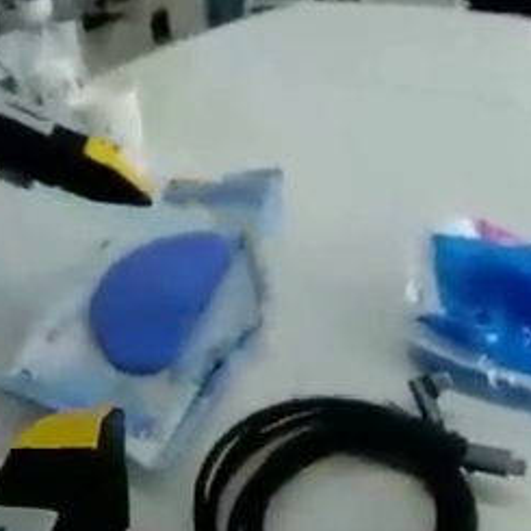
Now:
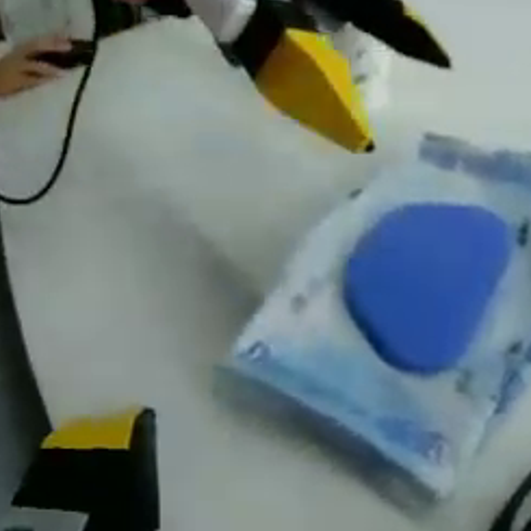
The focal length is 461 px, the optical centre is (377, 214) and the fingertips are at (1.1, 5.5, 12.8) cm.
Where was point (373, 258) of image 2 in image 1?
[110, 293]
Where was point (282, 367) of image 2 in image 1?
[41, 385]
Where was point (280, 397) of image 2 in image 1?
[42, 408]
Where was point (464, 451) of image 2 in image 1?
[168, 429]
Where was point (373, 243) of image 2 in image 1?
[112, 281]
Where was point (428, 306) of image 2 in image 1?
[149, 321]
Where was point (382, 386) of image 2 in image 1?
[112, 388]
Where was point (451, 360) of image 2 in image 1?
[169, 360]
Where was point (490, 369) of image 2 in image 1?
[196, 361]
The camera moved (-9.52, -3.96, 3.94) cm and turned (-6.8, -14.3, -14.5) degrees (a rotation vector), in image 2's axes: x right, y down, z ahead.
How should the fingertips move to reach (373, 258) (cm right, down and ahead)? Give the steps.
Match in image 1: (110, 293)
Lens distortion: too large to triangulate
Depth ≈ 23.2 cm
Right of the camera = (x - centre x) × depth / focal length = (373 - 377) × 23.2 / 461 = -0.2 cm
Down from the camera = (y - centre y) × depth / focal length = (258 - 214) × 23.2 / 461 = 2.2 cm
From the fingertips = (right, down, depth) - fingertips = (-0.2, 2.2, 23.2) - (1.1, 5.5, 12.8) = (-1.3, -3.3, 10.4) cm
Between the fingers? no
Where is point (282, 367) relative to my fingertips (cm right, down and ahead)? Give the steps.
Match in image 1: (41, 385)
Lens distortion: too large to triangulate
Depth ≈ 17.9 cm
Right of the camera ≈ -3.9 cm
Down from the camera ≈ 6.3 cm
From the fingertips = (right, down, depth) - fingertips = (-3.9, 6.3, 17.9) - (1.1, 5.5, 12.8) = (-5.0, 0.8, 5.1) cm
Between the fingers? no
